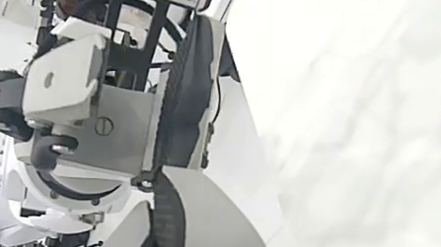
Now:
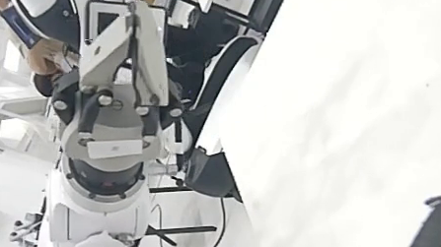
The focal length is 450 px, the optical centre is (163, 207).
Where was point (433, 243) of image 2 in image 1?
moved
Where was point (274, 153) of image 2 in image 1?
[293, 61]
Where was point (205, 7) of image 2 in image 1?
out of view
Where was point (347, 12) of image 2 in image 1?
out of view
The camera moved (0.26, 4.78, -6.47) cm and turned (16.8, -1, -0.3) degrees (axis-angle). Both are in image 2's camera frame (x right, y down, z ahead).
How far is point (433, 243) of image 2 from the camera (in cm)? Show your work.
Same point in image 1: it moved, so can't triangulate
Depth by eye ≈ 8.4 cm
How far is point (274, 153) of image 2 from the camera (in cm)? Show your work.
Same point in image 1: (293, 61)
Lens distortion: small
Without the rotation = (293, 61) rotated by (-16.8, 1, 0.3) degrees = (295, 198)
Parallax in y = 198 − 153 = 45 px
Pixels from centre = 198 − 207 = -9 px
Depth = (focal length × move down − pixels from centre × move ahead) / parallax = (450 × 4.78 − (-9) × (-6.47)) / 45 = (2151 − 58.23) / 45 = 2092.77 / 45 = 46.5 cm
